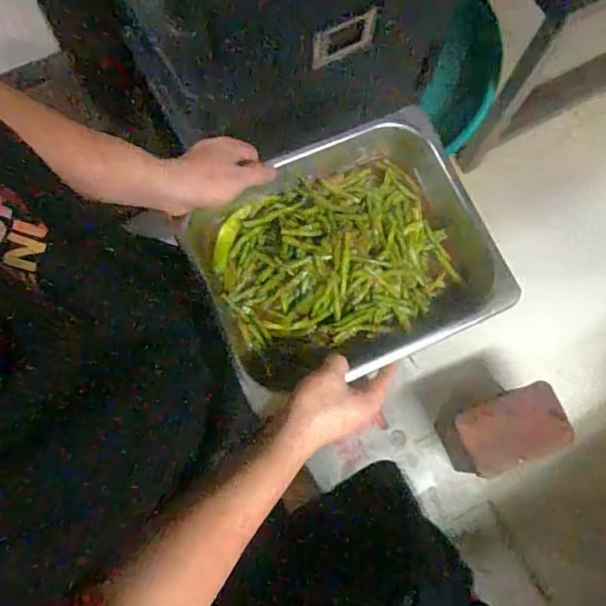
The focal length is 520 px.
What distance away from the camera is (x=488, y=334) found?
212.5 cm

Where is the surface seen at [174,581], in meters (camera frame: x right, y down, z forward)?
(-0.105, 0.227, 0.427)

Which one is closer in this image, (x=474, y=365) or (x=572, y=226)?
(x=474, y=365)

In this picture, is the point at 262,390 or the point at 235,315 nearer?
the point at 262,390

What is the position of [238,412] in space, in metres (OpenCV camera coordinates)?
(-0.064, 0.109, 0.517)

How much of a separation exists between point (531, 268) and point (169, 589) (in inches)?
77.38

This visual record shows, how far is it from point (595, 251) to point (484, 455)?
1.21 m

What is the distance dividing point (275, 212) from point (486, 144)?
124.8 cm

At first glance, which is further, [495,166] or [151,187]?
[495,166]

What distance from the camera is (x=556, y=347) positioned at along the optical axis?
2.02 m

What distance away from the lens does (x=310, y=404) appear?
0.50 meters

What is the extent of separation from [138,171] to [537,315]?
192.1cm

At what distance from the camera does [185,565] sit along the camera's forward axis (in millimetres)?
435

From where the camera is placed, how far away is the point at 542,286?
203.7 centimetres

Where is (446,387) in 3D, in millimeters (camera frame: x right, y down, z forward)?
(432, 255, 1574)

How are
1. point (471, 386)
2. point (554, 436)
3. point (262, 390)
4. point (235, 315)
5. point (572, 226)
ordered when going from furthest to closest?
point (572, 226) > point (471, 386) > point (554, 436) > point (235, 315) > point (262, 390)

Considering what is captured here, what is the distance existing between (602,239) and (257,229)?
1915mm

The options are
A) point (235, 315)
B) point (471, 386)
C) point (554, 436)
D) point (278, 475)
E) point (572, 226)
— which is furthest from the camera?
point (572, 226)

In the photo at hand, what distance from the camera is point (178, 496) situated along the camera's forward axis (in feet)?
1.52

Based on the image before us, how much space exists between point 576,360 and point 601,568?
0.77 metres

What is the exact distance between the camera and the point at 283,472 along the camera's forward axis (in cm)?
48.2

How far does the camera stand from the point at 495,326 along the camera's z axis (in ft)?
6.91

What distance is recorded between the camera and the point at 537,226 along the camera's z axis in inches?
82.69
